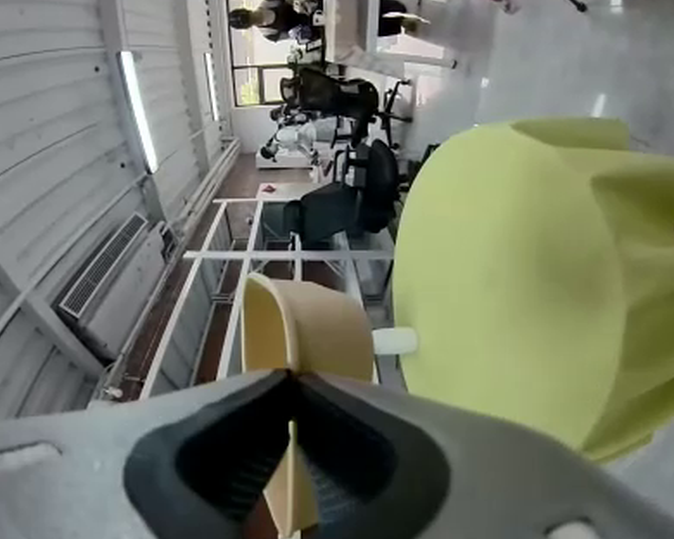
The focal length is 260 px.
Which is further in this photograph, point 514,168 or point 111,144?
point 111,144

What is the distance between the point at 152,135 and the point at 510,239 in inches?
159.25

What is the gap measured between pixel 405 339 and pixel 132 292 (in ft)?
8.391

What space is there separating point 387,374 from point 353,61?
92.36 inches

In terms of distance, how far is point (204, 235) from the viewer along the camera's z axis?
3481mm

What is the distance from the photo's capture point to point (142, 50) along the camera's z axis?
2127mm

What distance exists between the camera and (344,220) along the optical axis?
202.8 centimetres

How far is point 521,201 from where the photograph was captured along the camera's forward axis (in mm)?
317

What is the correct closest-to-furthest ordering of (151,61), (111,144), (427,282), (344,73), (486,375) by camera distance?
(486,375) < (427,282) < (111,144) < (151,61) < (344,73)

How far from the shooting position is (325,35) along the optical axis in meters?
1.541

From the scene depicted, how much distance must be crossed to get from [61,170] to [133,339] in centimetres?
167.5

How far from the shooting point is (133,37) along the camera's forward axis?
1880mm

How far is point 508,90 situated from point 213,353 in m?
2.795

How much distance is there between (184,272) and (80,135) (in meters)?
1.913

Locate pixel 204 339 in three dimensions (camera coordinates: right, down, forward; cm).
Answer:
(-120.3, 67.6, 222.9)

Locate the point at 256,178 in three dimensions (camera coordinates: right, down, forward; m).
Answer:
(-1.538, -1.772, 4.774)

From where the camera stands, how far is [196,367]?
2025 millimetres

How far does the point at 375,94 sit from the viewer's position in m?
2.109

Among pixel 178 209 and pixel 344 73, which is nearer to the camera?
pixel 178 209

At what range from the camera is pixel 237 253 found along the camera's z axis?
2.198 metres

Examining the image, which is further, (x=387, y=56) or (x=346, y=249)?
(x=346, y=249)

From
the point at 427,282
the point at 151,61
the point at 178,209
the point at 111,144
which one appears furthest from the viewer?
the point at 178,209

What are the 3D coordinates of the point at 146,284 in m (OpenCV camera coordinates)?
(-1.979, 0.193, 2.323)
